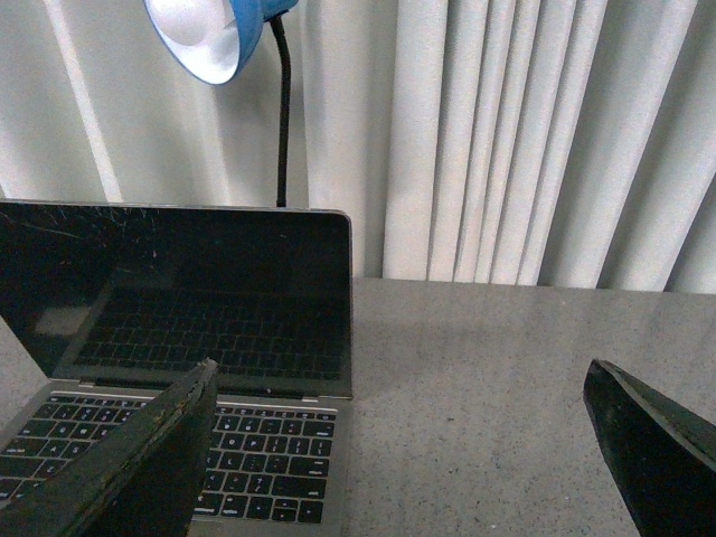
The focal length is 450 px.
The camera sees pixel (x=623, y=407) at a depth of nine centimetres.
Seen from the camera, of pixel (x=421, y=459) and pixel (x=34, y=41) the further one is pixel (x=34, y=41).
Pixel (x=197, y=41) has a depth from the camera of thirty-six centimetres.
